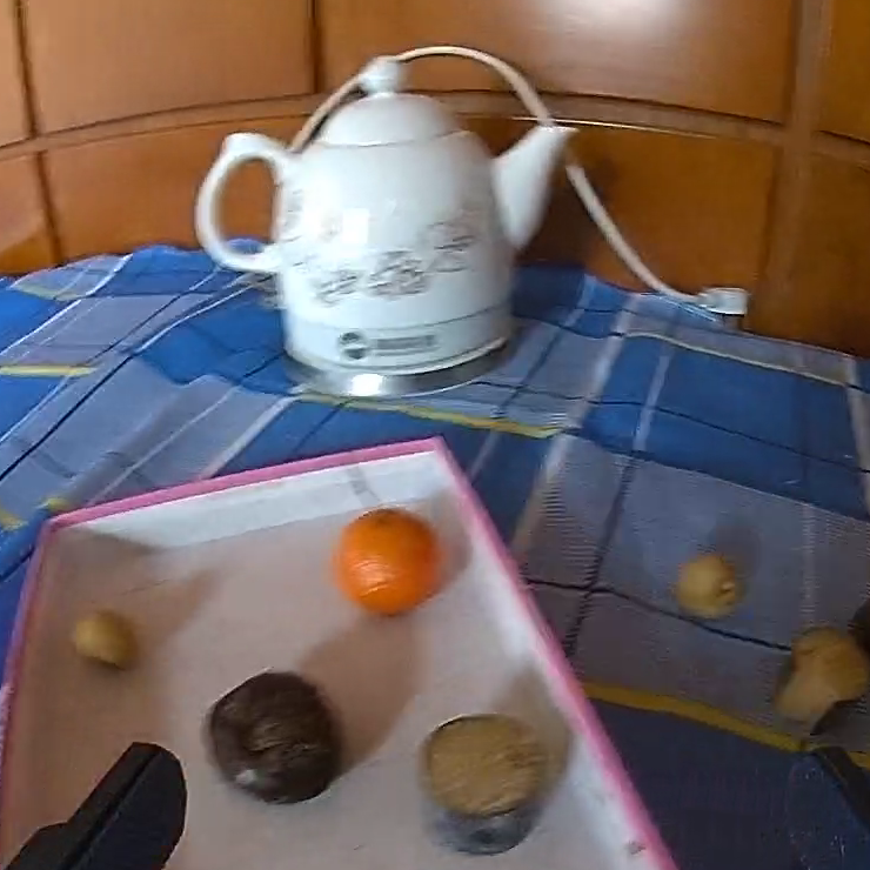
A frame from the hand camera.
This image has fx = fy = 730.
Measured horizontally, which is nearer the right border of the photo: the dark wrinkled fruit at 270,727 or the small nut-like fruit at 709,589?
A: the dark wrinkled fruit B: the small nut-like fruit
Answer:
B: the small nut-like fruit
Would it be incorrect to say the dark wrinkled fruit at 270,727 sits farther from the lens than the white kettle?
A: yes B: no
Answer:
A: yes
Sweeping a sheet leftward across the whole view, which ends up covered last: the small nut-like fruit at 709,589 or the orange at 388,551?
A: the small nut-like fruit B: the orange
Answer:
B: the orange
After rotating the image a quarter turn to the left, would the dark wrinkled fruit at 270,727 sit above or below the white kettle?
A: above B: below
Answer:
B: below
